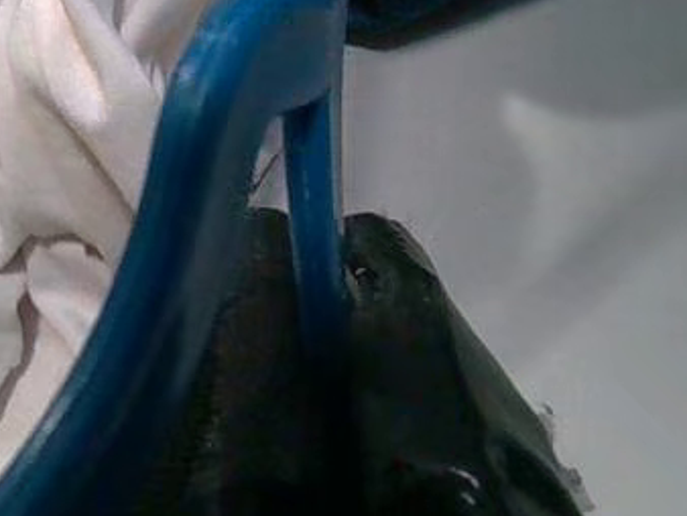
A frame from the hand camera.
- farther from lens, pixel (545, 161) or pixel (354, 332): pixel (545, 161)
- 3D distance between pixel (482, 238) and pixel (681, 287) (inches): 1.3
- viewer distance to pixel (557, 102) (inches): 6.1
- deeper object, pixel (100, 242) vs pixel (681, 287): pixel (100, 242)
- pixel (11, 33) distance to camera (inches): 5.9
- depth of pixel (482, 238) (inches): 6.0
